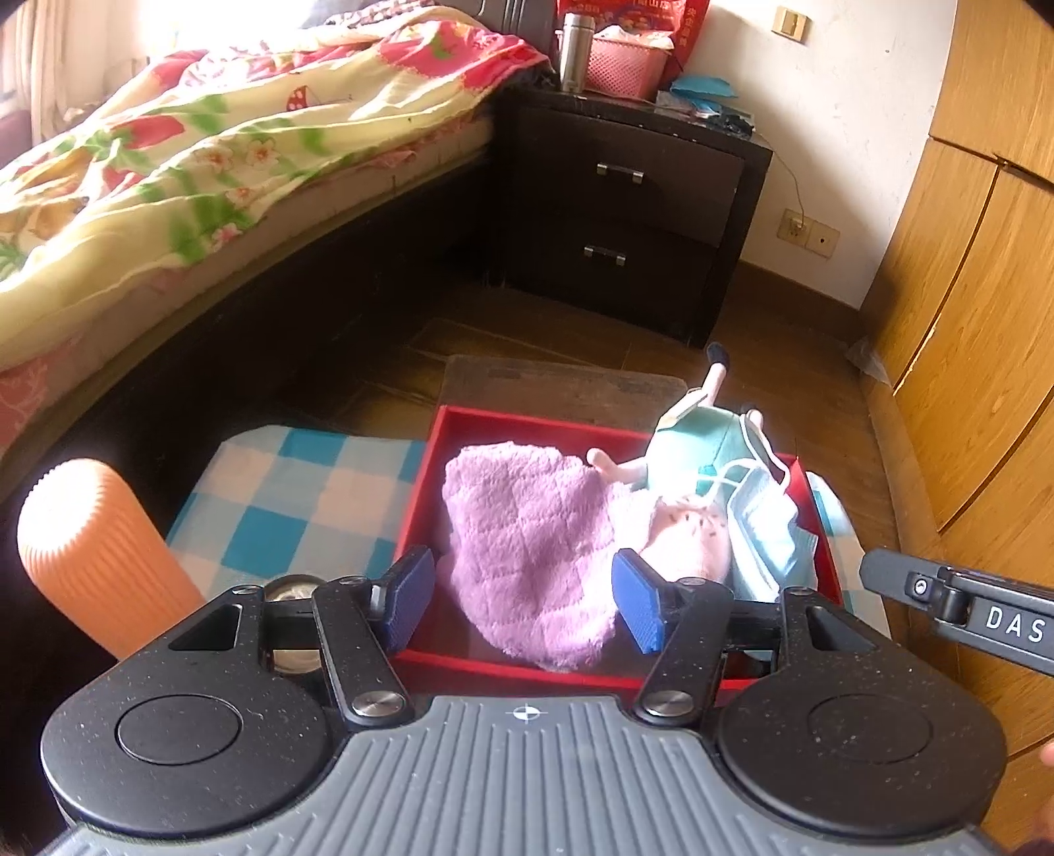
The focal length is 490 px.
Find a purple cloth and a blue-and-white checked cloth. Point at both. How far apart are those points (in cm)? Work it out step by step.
Purple cloth: pixel (525, 565), depth ≈ 24.4 cm
Blue-and-white checked cloth: pixel (283, 500), depth ≈ 35.0 cm
Gap in the image plane ≈ 19.0 cm
Depth gap = 35.0 − 24.4 = 10.6 cm
Distance = √(gap in the image plane² + depth gap²) = √(19.0² + 10.6²) = 21.8 cm
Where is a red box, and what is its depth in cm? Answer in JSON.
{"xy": [448, 640], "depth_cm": 26.4}
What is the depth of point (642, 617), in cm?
10.6
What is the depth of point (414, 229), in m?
0.77
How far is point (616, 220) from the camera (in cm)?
91.9
